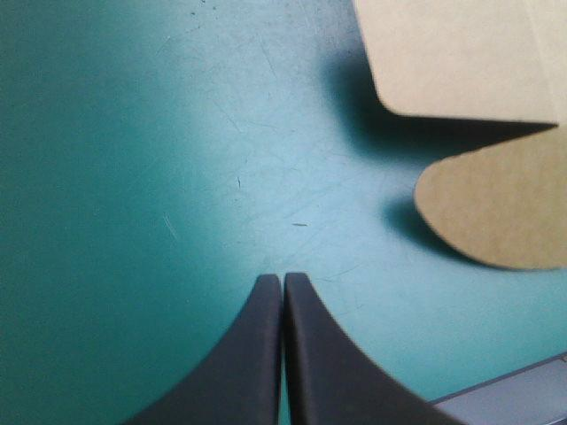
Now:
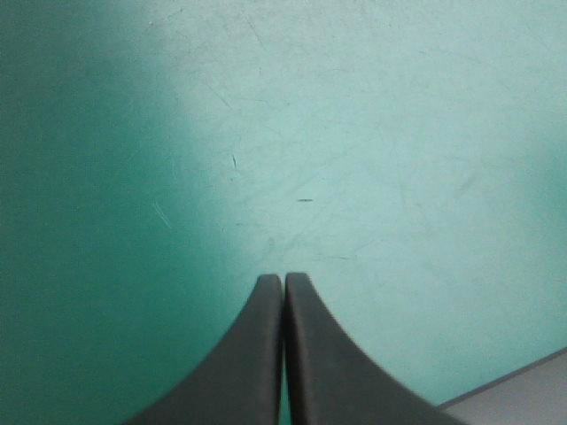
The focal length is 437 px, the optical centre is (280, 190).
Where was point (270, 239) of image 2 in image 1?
[266, 258]
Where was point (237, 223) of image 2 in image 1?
[238, 241]
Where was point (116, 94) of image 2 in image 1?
[132, 107]
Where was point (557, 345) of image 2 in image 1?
[500, 370]
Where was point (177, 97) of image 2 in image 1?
[190, 115]
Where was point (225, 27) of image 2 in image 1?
[239, 48]
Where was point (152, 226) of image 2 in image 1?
[161, 238]
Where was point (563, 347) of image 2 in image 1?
[505, 372]
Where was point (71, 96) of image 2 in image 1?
[89, 105]
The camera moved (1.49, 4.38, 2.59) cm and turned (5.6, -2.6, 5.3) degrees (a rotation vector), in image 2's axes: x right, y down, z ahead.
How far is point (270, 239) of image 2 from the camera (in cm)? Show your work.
Match in image 1: (266, 258)
Lens distortion: small
With the camera's turn undone = (266, 258) rotated by (-5.6, 2.6, -5.3) degrees = (294, 303)
Disparity in y = 303 - 239 = 64 px
Pixels from centre = 303 - 190 = 113 px
Depth = (focal length * move down - pixels from centre * move ahead) / disparity = (437 * 4.38 - 113 * 2.59) / 64 = (1914.06 - 292.67) / 64 = 1621.39 / 64 = 25.3 cm
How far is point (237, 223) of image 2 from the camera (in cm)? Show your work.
Match in image 1: (238, 241)
Lens distortion: small
With the camera's turn undone = (238, 241) rotated by (-5.6, 2.6, -5.3) degrees = (264, 287)
Disparity in y = 287 - 223 = 64 px
Pixels from centre = 287 - 190 = 97 px
Depth = (focal length * move down - pixels from centre * move ahead) / disparity = (437 * 4.38 - 97 * 2.59) / 64 = (1914.06 - 251.23) / 64 = 1662.83 / 64 = 26.0 cm
